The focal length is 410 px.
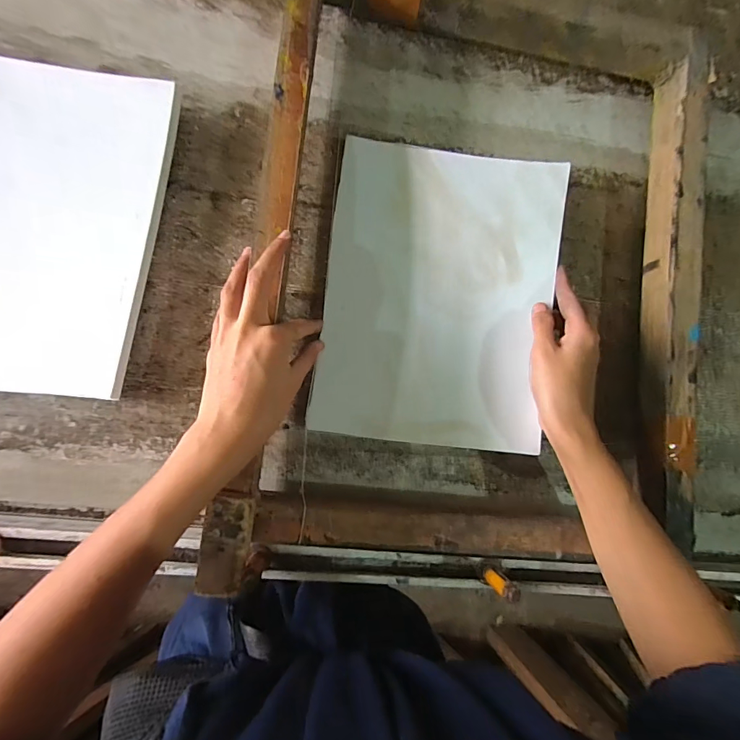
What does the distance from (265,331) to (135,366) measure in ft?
0.462

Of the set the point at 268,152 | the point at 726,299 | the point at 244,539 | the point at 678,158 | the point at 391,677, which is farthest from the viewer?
the point at 726,299

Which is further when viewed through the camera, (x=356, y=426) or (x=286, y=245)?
(x=356, y=426)

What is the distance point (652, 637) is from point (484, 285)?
0.988 ft

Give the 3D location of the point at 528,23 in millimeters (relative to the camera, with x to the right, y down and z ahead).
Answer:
(148, -324, 380)

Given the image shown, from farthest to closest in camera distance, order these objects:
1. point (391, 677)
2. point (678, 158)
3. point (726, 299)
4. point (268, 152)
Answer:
point (726, 299), point (678, 158), point (268, 152), point (391, 677)

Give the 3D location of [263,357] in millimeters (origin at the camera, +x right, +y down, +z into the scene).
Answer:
(-73, -9, 280)

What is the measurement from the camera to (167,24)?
14.62 inches

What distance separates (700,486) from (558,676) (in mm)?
887

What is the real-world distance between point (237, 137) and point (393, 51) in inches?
7.12

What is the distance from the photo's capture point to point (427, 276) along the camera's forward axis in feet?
1.223

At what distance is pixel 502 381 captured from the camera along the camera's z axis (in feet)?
1.204

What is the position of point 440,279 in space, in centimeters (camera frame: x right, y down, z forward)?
(6.5, -8.3, 37.4)

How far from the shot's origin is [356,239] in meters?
0.368

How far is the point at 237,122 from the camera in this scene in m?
0.374

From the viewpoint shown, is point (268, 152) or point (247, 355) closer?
point (247, 355)

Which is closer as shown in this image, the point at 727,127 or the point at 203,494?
the point at 203,494

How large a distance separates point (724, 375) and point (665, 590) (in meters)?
0.258

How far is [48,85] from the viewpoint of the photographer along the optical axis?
342mm

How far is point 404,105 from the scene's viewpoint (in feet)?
1.309

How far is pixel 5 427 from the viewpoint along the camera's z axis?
12.87 inches

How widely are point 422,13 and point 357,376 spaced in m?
0.348

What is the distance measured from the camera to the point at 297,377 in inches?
12.47
